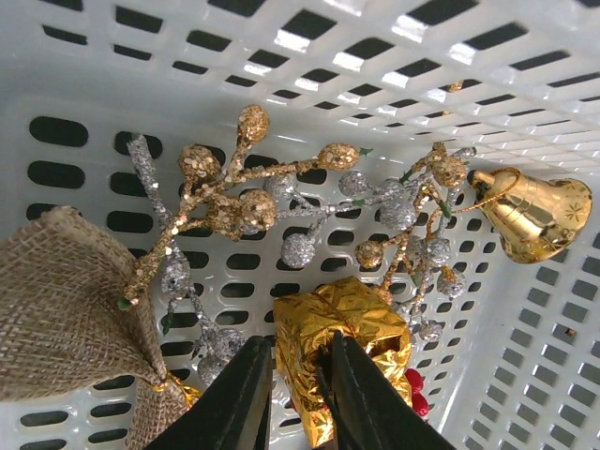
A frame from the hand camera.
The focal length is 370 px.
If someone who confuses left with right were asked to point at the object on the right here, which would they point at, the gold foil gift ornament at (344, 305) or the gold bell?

the gold foil gift ornament

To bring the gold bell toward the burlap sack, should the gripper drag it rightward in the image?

no

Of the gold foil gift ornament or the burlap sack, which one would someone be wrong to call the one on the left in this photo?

the gold foil gift ornament

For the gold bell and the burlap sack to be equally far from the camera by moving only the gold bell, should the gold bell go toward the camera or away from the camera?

toward the camera

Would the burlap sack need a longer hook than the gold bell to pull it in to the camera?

no

